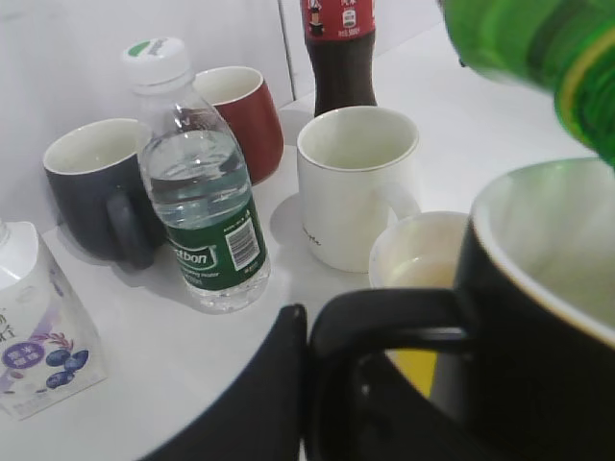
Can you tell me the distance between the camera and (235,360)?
28.9 centimetres

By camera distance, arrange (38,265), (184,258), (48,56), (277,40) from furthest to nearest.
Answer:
1. (277,40)
2. (48,56)
3. (184,258)
4. (38,265)

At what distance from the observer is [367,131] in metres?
0.344

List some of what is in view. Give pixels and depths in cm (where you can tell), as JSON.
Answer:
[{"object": "cola bottle", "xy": [341, 49], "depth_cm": 38.6}, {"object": "water bottle", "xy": [203, 216]}, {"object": "dark red mug", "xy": [241, 115], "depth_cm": 39.0}, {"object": "white carton", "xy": [43, 327], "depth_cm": 25.2}, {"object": "white mug", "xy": [356, 183], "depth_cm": 28.7}]

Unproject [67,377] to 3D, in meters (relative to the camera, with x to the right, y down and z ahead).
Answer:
(-0.138, 0.094, 0.275)

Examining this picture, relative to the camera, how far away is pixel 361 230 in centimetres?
30.7

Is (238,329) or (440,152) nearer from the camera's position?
(238,329)

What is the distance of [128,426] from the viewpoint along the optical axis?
0.266 m

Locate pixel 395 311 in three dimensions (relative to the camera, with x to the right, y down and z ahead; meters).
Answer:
(0.016, 0.017, 0.084)

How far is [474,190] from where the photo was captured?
1.259 ft

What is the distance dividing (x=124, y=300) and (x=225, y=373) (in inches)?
4.16

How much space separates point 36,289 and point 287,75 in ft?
1.232

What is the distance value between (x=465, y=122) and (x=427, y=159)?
0.242ft

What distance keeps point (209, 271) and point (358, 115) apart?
0.153 m

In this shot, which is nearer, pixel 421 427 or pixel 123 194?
pixel 421 427

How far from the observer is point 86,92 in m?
0.401

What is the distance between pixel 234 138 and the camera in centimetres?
27.3

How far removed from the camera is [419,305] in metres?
0.084
